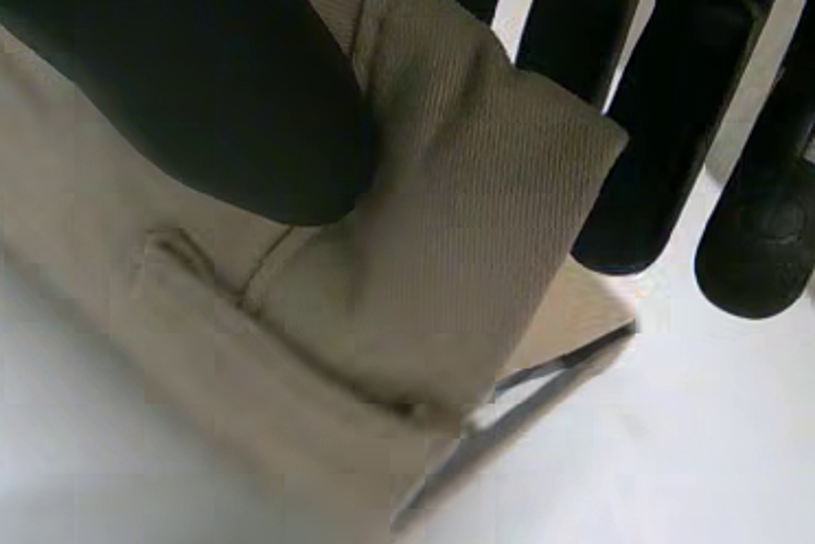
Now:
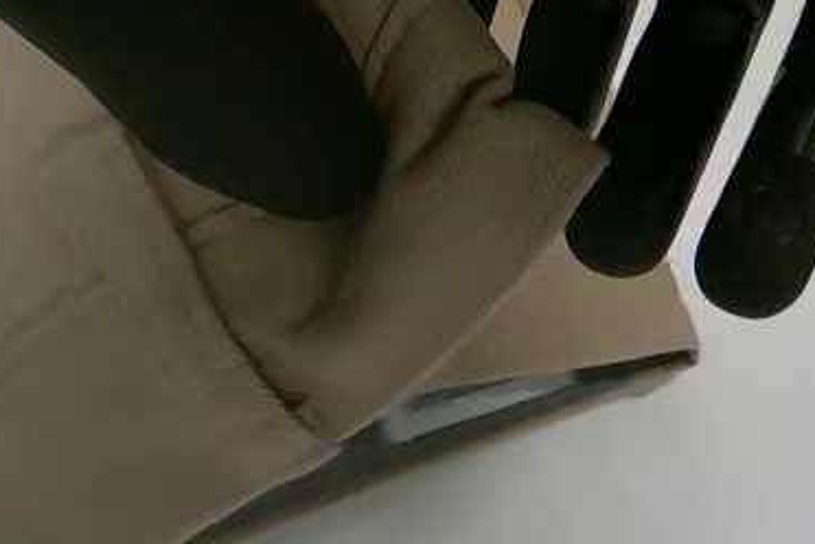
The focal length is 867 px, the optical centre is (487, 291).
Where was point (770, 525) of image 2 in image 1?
out of view
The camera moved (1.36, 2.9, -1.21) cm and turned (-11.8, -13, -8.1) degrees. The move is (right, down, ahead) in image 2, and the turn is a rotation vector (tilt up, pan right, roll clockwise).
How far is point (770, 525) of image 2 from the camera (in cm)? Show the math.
Match in image 1: out of view, so can't triangulate
Depth ≈ 31.2 cm
